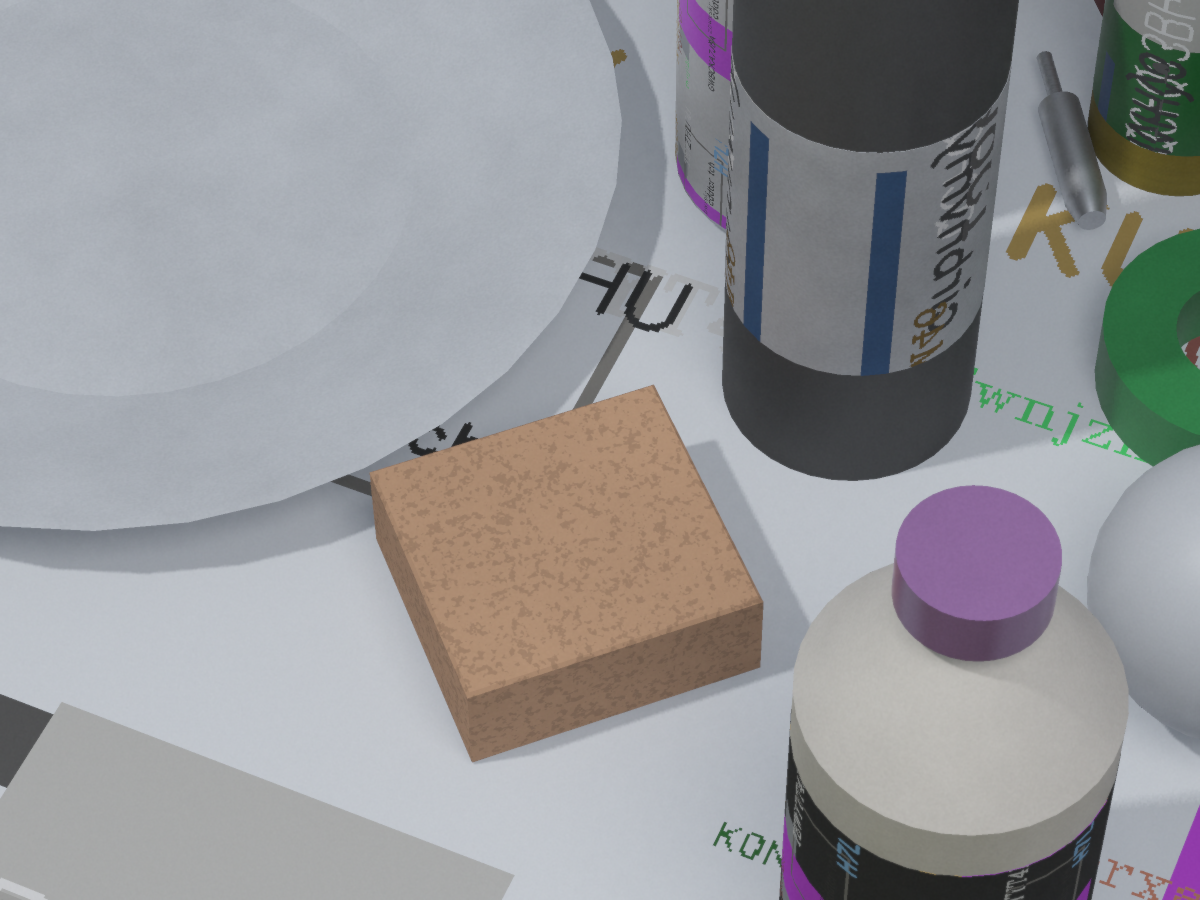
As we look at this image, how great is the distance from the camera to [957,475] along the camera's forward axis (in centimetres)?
83.1

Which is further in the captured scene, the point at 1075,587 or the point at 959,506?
the point at 1075,587

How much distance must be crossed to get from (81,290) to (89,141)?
4.9cm

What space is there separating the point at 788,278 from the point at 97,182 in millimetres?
199

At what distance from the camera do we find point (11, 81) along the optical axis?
905mm

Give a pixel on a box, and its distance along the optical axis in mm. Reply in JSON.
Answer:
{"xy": [566, 572], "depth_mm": 782}

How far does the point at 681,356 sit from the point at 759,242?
8.0 cm

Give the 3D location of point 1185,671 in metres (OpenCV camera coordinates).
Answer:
(0.124, 0.047, 0.746)

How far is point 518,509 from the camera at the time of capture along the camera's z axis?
0.79m

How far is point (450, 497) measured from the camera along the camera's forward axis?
79.5cm

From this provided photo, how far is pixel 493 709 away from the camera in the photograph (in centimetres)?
77.0

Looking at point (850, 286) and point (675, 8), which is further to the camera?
point (675, 8)

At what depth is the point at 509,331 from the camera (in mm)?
834

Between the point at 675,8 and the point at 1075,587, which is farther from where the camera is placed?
the point at 675,8

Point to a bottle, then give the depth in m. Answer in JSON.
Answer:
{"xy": [954, 719], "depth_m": 0.644}

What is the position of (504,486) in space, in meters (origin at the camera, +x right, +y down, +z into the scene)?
(-0.022, 0.008, 0.796)

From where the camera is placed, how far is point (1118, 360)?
82.8 centimetres

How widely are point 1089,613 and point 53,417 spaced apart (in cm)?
27.6

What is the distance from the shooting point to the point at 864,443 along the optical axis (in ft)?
2.69
